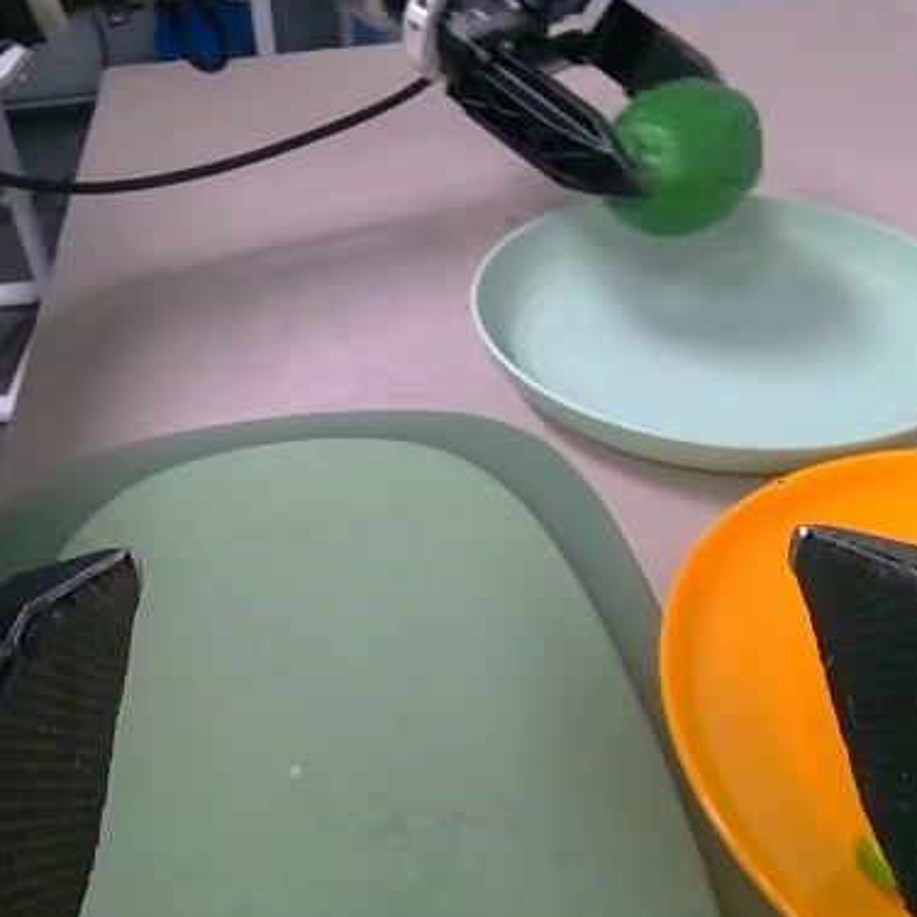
Q1. Let's figure out how wide the fruit located at [686, 149] is.
A1. approx. 0.050 meters

Q2. Depth-wise, the mat located at [337, 788] or the fruit located at [686, 149]: which comes first?
A2. the mat

Q3. So how far is the mat located at [337, 788] from the mint plate located at [757, 349]?
A3. approx. 0.244 meters

